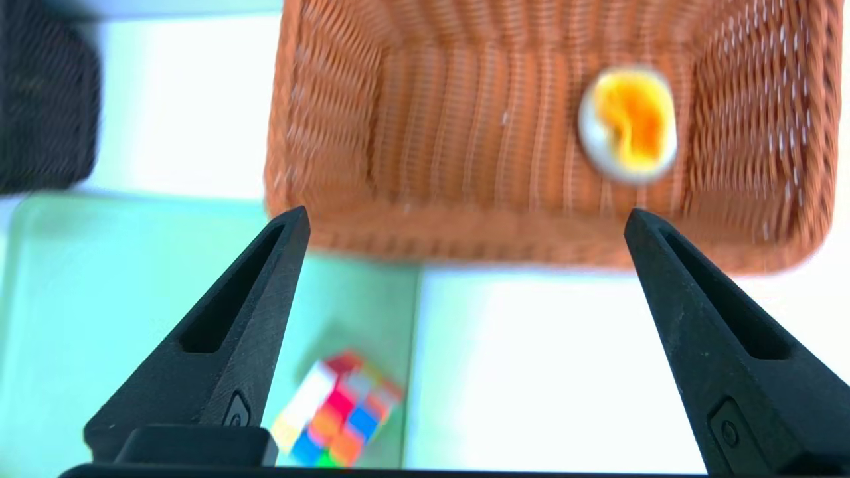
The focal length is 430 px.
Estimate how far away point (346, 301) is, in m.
0.33
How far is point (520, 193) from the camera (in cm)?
31.1
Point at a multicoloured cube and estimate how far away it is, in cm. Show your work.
Location: (335, 411)
Edges: (299, 387), (369, 440)
Size in pixels = sqrt((369 - 299)**2 + (440 - 387)**2) = 88 px
True size ~ 5.5 cm
Depth = focal length * true size / size in pixels = 430 * 5.5 / 88 = 26.9 cm
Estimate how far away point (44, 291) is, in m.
0.39
